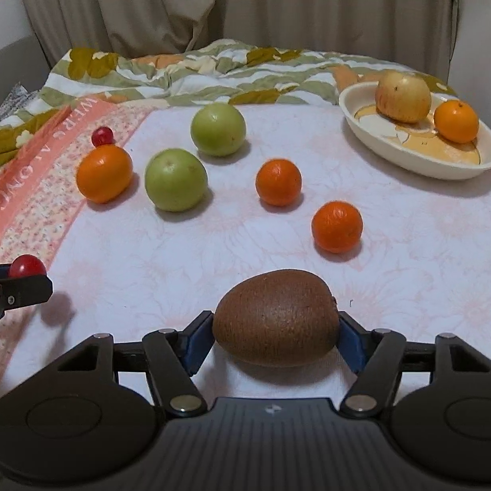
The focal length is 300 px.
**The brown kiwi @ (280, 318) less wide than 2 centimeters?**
nope

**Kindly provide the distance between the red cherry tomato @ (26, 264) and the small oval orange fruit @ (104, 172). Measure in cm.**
11.4 centimeters

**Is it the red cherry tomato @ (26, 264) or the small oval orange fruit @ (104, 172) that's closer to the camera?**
the red cherry tomato

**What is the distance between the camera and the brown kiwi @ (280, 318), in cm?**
11.9 centimeters

